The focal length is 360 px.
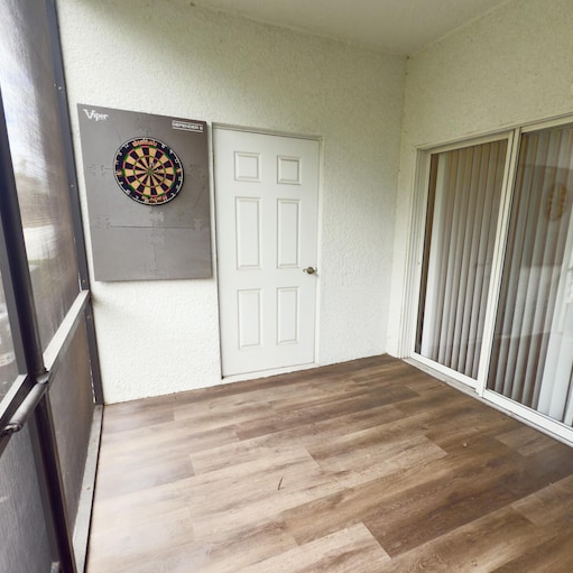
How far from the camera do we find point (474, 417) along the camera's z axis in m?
2.48

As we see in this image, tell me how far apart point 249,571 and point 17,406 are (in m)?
1.08

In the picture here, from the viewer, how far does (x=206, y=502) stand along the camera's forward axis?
1777 millimetres

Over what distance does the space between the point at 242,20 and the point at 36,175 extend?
200 cm

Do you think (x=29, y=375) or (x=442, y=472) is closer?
(x=29, y=375)

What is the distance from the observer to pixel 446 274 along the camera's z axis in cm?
322

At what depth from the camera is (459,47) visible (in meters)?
2.87

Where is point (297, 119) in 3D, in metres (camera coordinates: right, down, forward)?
(0.11, -1.35, 3.08)

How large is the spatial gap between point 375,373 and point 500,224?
1.62 m

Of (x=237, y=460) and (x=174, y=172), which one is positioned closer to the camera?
(x=237, y=460)

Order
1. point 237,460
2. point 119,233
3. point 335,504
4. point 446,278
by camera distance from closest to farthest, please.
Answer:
point 335,504 → point 237,460 → point 119,233 → point 446,278

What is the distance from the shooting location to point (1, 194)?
1.01m

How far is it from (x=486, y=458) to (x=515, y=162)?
1.99m

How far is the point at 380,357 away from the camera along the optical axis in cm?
370

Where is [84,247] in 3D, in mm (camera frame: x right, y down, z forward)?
(-1380, -257, 2645)

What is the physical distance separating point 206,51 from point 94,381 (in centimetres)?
254

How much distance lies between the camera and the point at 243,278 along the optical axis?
3.13 meters

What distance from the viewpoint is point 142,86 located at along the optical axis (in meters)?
2.67

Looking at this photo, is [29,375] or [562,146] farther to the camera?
[562,146]

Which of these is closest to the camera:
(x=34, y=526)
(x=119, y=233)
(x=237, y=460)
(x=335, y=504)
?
(x=34, y=526)

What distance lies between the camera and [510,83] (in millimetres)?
2475

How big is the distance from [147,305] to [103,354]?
0.48 meters

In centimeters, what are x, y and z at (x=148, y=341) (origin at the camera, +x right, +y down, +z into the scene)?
(-106, 44, 289)
